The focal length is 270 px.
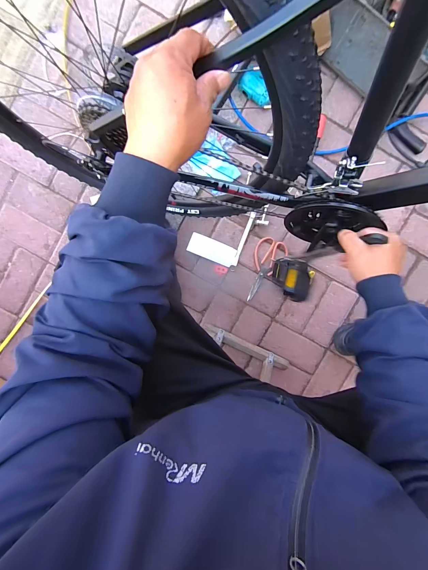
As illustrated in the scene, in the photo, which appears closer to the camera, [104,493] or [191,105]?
[104,493]

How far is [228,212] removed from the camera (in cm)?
69.6

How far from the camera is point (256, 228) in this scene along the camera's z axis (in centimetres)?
83.7

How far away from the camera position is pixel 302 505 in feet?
0.745

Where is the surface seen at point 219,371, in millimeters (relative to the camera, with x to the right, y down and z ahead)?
(10, 157, 492)

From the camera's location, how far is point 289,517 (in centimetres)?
21.7

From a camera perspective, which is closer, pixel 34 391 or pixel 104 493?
pixel 104 493

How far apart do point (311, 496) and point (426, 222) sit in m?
0.894

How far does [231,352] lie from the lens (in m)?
0.854

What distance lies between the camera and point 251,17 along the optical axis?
0.260m

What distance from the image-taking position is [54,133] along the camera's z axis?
77.1cm

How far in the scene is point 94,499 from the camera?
0.178 metres

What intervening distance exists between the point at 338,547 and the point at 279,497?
0.170 feet

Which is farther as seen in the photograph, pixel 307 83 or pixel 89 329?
pixel 307 83

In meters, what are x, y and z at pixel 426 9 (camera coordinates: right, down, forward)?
(0.179, -0.233, 0.229)

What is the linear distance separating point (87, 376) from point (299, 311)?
71.4 centimetres

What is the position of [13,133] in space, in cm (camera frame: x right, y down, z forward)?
(-44.3, -33.3, 59.9)

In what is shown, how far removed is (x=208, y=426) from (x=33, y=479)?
0.437ft

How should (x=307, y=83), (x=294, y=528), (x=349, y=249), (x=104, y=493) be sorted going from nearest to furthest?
(x=104, y=493)
(x=294, y=528)
(x=307, y=83)
(x=349, y=249)

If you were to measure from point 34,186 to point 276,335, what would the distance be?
865mm

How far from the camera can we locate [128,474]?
0.194 m

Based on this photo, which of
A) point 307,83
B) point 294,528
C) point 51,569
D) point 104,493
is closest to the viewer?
point 51,569

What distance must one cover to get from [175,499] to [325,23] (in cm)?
95.2
